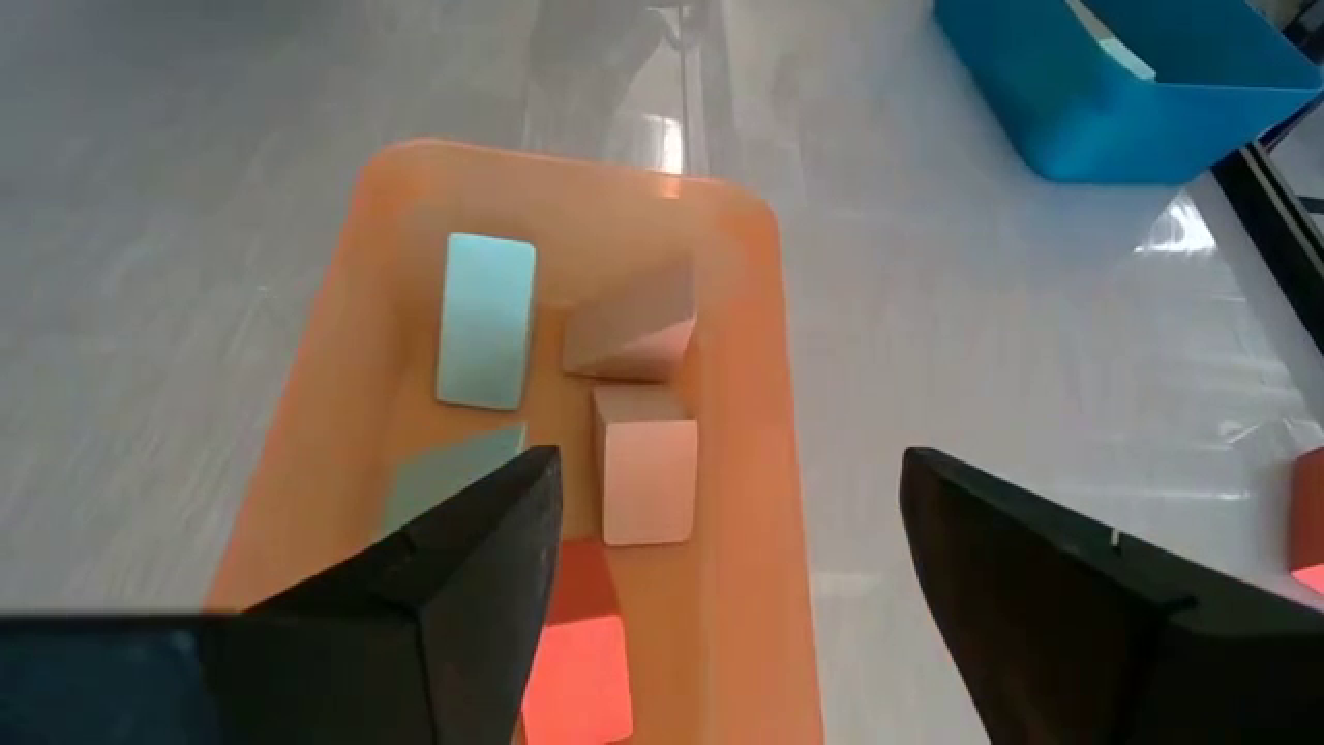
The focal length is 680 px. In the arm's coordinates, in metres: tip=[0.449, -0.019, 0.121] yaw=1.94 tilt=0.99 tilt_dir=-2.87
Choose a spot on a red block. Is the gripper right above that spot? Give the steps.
Red block: pixel (569, 673)
Going straight down, the gripper lands at: (632, 659)
Error right in the image ≈ -0.019 m
Error up in the image ≈ -0.009 m
Image right, in the arm's axes = (cos(yaw), sin(yaw)) = (cos(1.94), sin(1.94)) = (-0.361, 0.933)
Image up, in the arm's axes = (-sin(yaw), cos(yaw)) = (-0.933, -0.361)
Move = error right · image right + error up · image up = -0.019 · (-0.361, 0.933) + (-0.009) · (-0.933, -0.361) = (0.015, -0.014) m
Goal = tip + move = (0.449, -0.019) + (0.015, -0.014) = (0.464, -0.033) m
Distance to move = √(0.015² + (-0.014)²) = 0.021 m
Lined up (within 0.02 m)? 0.021 ≥ 0.02, so no
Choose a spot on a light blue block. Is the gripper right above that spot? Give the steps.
Light blue block: pixel (487, 319)
Going straight down, the gripper lands at: (632, 659)
Error right in the image ≈ -0.056 m
Error up in the image ≈ 0.099 m
Image right, in the arm's axes = (cos(yaw), sin(yaw)) = (cos(1.94), sin(1.94)) = (-0.361, 0.933)
Image up, in the arm's axes = (-sin(yaw), cos(yaw)) = (-0.933, -0.361)
Move = error right · image right + error up · image up = -0.056 · (-0.361, 0.933) + 0.099 · (-0.933, -0.361) = (-0.072, -0.088) m
Goal = tip + move = (0.449, -0.019) + (-0.072, -0.088) = (0.377, -0.107) m
Distance to move = √((-0.072)² + (-0.088)²) = 0.114 m
Lined up (within 0.02 m)? 0.114 ≥ 0.02, so no
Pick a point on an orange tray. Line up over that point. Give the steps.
Orange tray: pixel (745, 416)
Going straight down, the gripper lands at: (632, 659)
Error right in the image ≈ 0.027 m
Error up in the image ≈ 0.062 m
Image right, in the arm's axes = (cos(yaw), sin(yaw)) = (cos(1.94), sin(1.94)) = (-0.361, 0.933)
Image up, in the arm's axes = (-sin(yaw), cos(yaw)) = (-0.933, -0.361)
Move = error right · image right + error up · image up = 0.027 · (-0.361, 0.933) + 0.062 · (-0.933, -0.361) = (-0.068, 0.003) m
Goal = tip + move = (0.449, -0.019) + (-0.068, 0.003) = (0.381, -0.016) m
Distance to move = √((-0.068)² + 0.003²) = 0.068 m
Lined up to begin with (within 0.02 m)? 0.068 ≥ 0.02, so no
